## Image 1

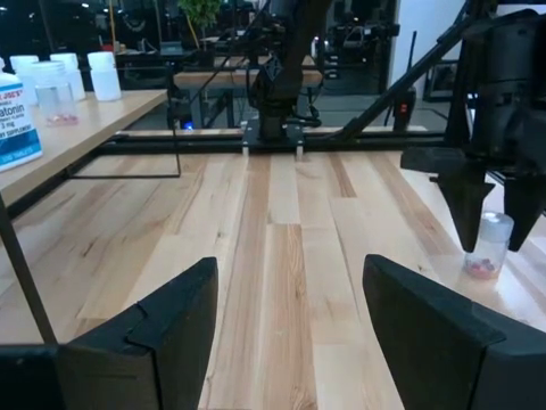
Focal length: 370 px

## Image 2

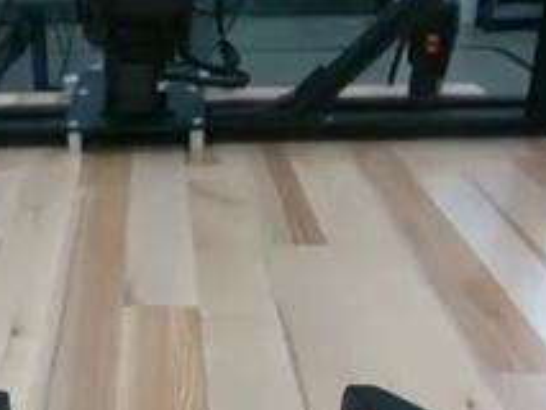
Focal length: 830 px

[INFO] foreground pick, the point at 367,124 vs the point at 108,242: the point at 108,242
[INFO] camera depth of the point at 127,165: 70 centimeters
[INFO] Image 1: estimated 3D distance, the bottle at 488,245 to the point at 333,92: 330 centimeters
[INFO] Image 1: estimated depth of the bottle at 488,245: 37 centimeters
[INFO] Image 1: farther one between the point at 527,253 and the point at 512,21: the point at 527,253
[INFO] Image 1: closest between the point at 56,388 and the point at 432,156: the point at 56,388
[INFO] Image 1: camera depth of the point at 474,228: 36 centimeters
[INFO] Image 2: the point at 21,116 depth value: 76 centimeters
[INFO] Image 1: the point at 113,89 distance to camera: 50 centimeters
